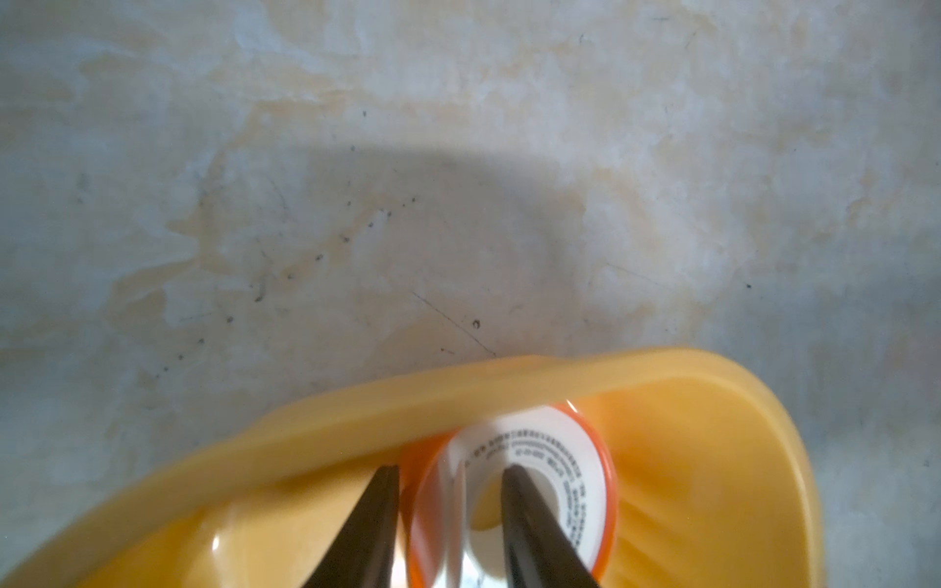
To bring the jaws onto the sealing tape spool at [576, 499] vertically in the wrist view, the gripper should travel 4 mm down.
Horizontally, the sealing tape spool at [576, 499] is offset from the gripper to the right.
